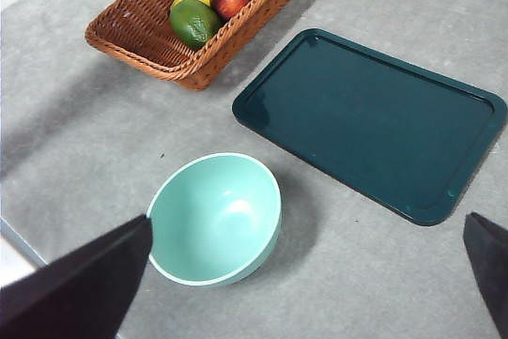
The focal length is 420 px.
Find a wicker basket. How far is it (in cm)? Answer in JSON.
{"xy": [142, 43], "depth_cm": 58.4}
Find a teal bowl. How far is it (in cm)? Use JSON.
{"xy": [214, 220], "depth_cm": 40.7}
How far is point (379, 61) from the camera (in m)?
0.493
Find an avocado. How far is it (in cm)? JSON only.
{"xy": [196, 22], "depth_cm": 51.4}
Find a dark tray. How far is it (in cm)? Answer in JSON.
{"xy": [371, 121], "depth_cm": 44.7}
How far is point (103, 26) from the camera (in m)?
0.547
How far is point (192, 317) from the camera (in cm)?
36.8
